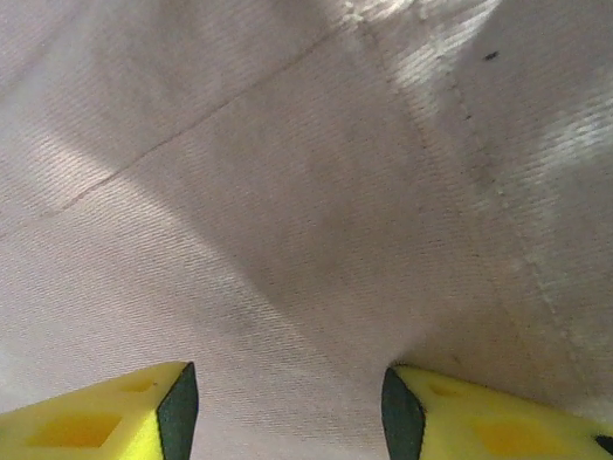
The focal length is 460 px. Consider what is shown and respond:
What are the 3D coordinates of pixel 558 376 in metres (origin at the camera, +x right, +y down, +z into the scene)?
(0.041, 0.024, 0.077)

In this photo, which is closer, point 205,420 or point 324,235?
point 324,235

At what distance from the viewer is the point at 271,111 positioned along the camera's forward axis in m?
0.071

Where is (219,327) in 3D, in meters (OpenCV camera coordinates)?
(-0.019, 0.022, 0.102)

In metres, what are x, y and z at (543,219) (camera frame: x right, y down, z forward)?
(0.033, -0.001, 0.065)

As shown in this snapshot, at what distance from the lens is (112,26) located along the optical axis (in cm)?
7.2

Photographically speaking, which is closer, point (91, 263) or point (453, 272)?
point (453, 272)

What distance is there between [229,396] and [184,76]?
3.07 inches

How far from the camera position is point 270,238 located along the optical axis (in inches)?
3.30

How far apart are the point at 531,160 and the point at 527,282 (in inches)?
0.78

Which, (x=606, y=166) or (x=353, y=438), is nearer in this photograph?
(x=606, y=166)

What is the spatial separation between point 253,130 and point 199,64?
13 mm

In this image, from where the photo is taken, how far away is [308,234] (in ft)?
0.264

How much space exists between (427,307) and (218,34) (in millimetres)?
56

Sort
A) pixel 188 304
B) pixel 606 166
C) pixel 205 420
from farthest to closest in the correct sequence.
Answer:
pixel 205 420, pixel 188 304, pixel 606 166

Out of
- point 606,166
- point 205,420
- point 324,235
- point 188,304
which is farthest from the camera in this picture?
point 205,420

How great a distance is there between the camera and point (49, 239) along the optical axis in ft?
0.352

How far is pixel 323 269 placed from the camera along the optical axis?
0.083m

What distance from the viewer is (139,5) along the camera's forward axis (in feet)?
0.226

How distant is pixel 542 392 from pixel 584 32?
5.8cm

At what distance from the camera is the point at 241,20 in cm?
6.5

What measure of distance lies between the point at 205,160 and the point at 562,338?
6.5cm

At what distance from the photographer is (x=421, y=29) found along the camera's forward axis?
58mm
